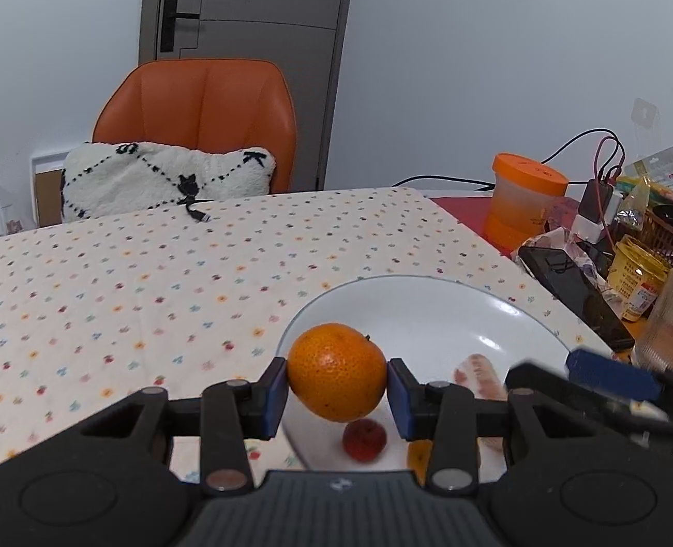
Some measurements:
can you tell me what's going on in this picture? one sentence a black gripper is holding an orange citrus fruit over a white plate with other fruit on it, on a table with a colourful dotted cloth.
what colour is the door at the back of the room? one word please grey
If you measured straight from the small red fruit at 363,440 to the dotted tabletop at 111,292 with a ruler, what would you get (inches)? 9.5
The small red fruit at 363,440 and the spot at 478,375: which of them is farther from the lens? spot at 478,375
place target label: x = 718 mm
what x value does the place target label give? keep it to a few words 718 mm
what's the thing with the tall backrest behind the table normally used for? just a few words sitting on
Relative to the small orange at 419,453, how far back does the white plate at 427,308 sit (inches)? 4.5
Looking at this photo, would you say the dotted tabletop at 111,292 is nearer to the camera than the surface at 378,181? Yes.
